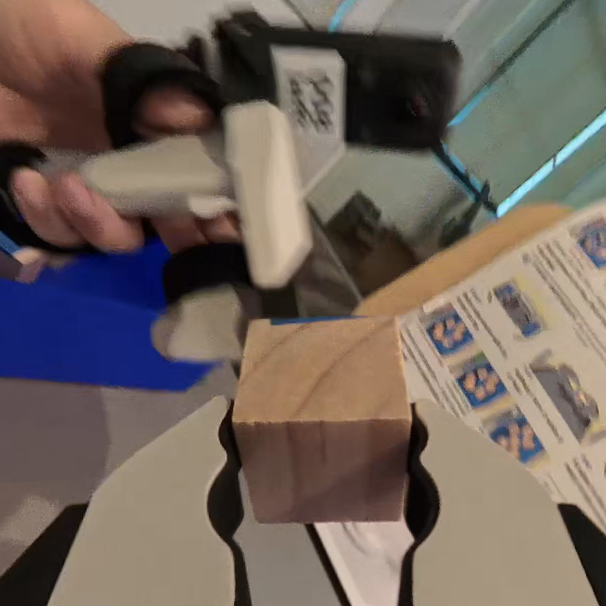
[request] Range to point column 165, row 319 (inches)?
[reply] 8.6 in
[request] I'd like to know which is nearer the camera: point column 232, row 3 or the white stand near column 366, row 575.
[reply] The white stand near column 366, row 575
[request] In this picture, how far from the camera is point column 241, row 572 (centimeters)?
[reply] 7.3 cm
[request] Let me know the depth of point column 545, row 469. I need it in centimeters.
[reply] 39.5 cm
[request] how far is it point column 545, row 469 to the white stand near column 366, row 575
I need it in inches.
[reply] 8.3 in
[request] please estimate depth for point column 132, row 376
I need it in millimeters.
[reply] 440 mm
